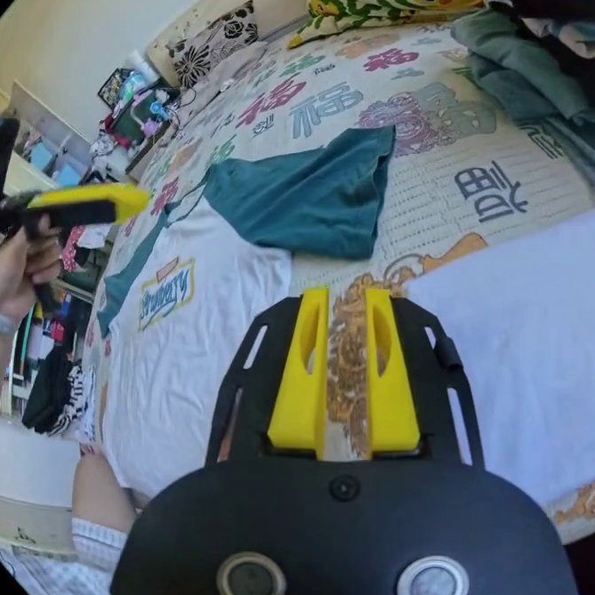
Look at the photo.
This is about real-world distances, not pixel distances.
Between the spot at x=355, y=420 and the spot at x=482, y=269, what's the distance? 6.4 inches
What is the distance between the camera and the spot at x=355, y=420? 7.9 inches
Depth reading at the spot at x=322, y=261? 10.9 inches
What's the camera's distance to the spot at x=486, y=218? 7.5 inches
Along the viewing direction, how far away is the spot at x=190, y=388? 13.5 inches
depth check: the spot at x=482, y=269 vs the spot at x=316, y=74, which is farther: The spot at x=316, y=74
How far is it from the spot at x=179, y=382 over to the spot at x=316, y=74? 31.0 inches
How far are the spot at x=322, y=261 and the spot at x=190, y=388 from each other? 10.3 inches
